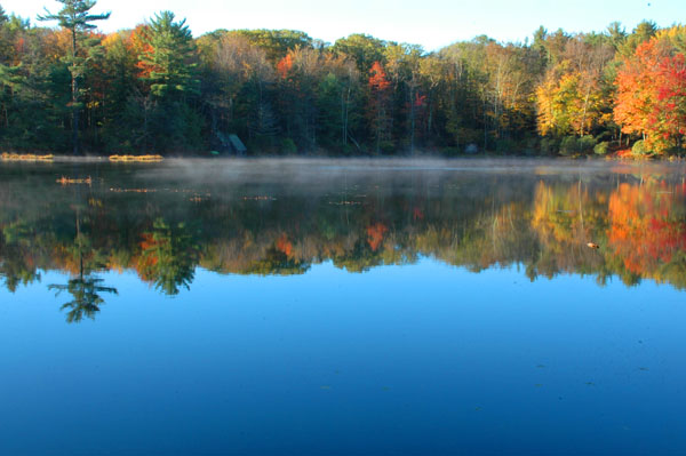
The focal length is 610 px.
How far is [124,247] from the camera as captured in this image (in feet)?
31.1

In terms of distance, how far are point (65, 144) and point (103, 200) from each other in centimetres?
3225

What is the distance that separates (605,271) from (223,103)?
4423 centimetres

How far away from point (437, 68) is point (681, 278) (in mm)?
56573

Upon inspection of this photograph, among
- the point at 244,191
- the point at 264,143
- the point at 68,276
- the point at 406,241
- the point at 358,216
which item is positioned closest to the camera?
the point at 68,276

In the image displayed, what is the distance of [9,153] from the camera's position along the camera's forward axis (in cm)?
3988

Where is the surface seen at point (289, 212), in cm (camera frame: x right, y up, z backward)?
(-122, 37, -1401)

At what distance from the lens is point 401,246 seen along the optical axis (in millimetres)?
10055

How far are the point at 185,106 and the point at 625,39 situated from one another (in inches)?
2264

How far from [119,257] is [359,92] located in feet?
171

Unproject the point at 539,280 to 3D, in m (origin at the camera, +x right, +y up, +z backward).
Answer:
(2.49, -0.67, -7.76)

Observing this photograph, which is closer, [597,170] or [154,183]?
[154,183]

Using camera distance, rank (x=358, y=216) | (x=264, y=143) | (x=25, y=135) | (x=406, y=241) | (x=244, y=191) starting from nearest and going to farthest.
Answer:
(x=406, y=241)
(x=358, y=216)
(x=244, y=191)
(x=25, y=135)
(x=264, y=143)

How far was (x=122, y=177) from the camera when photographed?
2398 centimetres

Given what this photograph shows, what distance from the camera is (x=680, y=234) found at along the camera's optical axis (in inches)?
443

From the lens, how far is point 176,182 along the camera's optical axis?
72.8 feet

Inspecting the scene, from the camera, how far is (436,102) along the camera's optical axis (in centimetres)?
6216

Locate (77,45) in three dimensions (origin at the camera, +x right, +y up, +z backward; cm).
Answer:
(-2038, 1403, -4688)

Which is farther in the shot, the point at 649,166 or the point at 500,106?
the point at 500,106

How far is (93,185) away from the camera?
65.5 feet

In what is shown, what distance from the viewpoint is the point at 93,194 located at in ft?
55.9

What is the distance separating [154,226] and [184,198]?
207 inches

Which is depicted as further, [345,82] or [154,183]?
[345,82]
